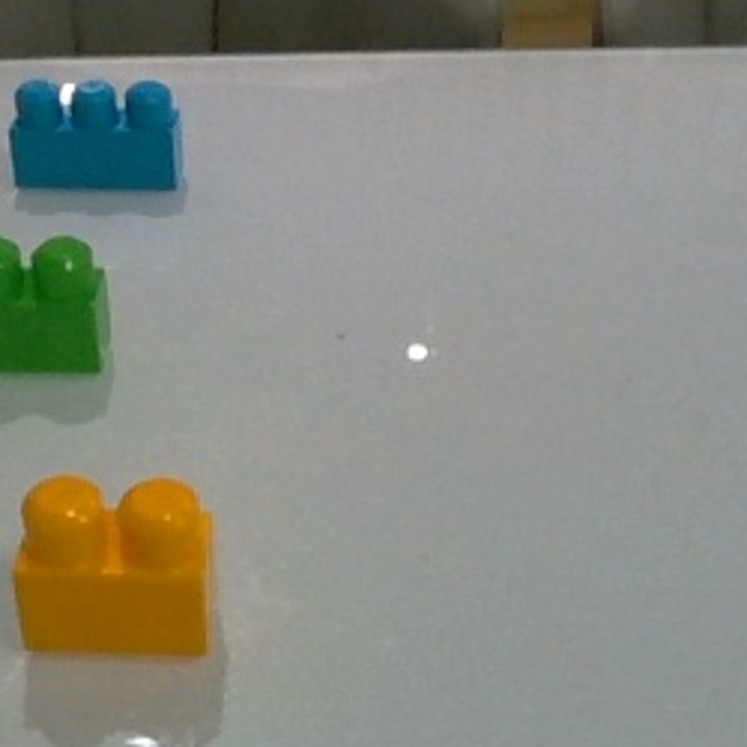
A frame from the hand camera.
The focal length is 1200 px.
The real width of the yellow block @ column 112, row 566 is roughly 6.4 centimeters.
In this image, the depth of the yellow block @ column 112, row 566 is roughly 38.5 centimeters.
